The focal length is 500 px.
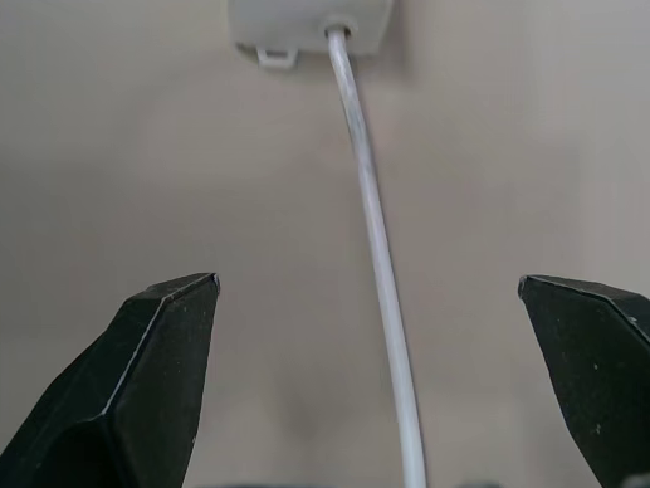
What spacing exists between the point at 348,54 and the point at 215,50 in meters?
0.05

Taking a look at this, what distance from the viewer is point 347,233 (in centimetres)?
18.0

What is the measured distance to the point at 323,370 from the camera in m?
0.16

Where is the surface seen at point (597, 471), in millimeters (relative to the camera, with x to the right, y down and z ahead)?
(42, 35, 75)

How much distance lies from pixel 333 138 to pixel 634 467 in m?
0.15

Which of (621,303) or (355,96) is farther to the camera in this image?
(355,96)

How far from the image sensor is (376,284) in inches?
6.71

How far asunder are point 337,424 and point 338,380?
1.4cm

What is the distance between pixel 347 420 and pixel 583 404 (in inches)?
3.71

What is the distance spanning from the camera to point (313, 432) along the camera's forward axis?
0.16 metres

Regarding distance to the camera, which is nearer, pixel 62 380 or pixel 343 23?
pixel 62 380

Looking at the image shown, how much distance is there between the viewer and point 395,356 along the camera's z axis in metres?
0.16

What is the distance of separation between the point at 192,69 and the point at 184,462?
15.4 centimetres

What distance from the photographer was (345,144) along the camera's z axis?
191 mm

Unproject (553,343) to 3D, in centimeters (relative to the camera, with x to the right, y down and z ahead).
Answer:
(4.3, 1.9, 9.2)

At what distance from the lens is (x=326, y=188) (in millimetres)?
184

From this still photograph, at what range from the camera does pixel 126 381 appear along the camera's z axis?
0.06m

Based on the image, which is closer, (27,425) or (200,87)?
(27,425)

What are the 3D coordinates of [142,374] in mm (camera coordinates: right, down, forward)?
(-24, 17, 66)

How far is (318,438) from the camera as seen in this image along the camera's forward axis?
15.8cm

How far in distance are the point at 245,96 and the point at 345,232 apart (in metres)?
0.07
